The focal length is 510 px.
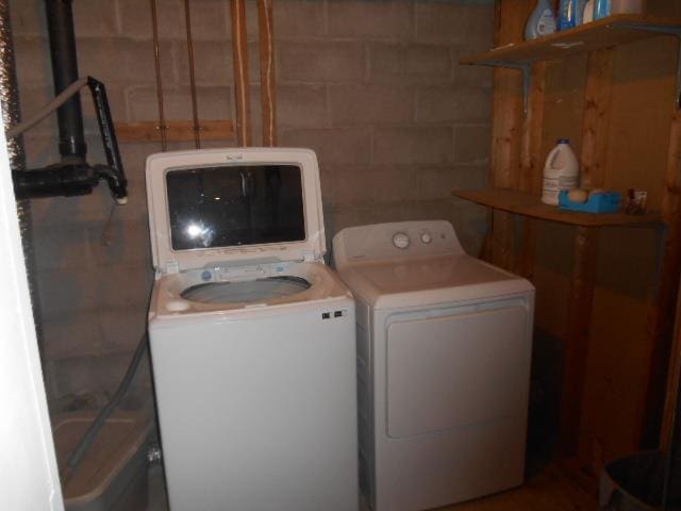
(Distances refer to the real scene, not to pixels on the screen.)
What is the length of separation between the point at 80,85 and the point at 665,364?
2123 millimetres

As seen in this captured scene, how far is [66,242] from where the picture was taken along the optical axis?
81.2 inches

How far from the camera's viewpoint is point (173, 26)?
200 centimetres

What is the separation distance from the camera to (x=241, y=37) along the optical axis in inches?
80.3

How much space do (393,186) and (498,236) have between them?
577mm

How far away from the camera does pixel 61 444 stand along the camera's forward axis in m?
1.82

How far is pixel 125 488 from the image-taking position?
1.71 m

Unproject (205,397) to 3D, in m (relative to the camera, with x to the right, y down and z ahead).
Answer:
(-0.39, 0.42, 1.49)

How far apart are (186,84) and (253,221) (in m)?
0.67

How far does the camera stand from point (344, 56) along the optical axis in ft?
7.18

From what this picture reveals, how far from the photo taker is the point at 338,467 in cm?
168

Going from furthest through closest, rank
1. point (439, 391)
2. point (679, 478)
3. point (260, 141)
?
point (260, 141) > point (439, 391) > point (679, 478)

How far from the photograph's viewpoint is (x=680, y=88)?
1.46 metres

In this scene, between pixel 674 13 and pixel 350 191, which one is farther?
pixel 350 191

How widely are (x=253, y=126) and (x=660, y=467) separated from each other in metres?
1.89

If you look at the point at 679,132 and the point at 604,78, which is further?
the point at 604,78

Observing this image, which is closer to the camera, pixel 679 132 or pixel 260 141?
pixel 679 132

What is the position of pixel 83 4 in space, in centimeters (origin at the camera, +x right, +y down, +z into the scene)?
(-97, -94, 191)

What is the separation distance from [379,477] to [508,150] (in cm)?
153

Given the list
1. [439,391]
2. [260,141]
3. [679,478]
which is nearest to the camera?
[679,478]

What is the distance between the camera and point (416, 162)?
2.37m

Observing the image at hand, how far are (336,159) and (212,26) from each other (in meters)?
0.73

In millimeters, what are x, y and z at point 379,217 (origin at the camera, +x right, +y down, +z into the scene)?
(181, -176, 2369)
